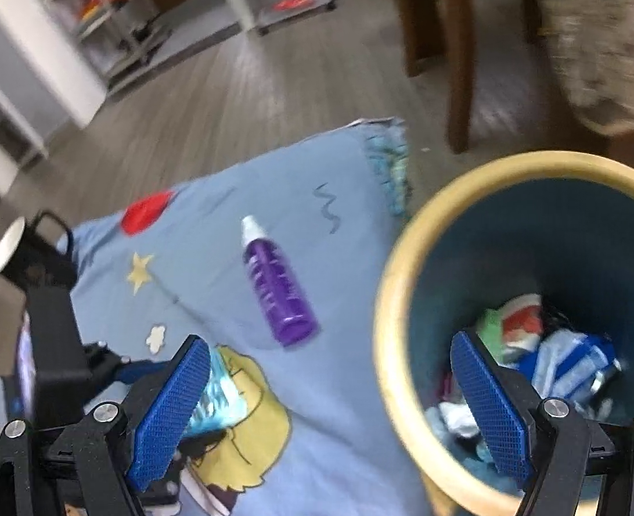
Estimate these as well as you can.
Q: Is the black mug @ 30,255 or the yellow-rimmed blue bin @ 390,301 the nearer one?
A: the yellow-rimmed blue bin
Q: Is the surface at 204,512 or the surface at 48,97 the nearer one?
A: the surface at 204,512
Q: Is the surface at 187,89 or the surface at 552,33 the nearer one?
A: the surface at 552,33
Q: Is the surface at 114,125 or the surface at 363,182 the nearer one?
A: the surface at 363,182
Q: what is distance of the surface at 589,126 to the camera
[centimeters] Round it.
A: 21 centimeters
Q: What distance separates the yellow-rimmed blue bin @ 390,301 from the surface at 552,33, in centimeters? Round it.
A: 27 centimeters
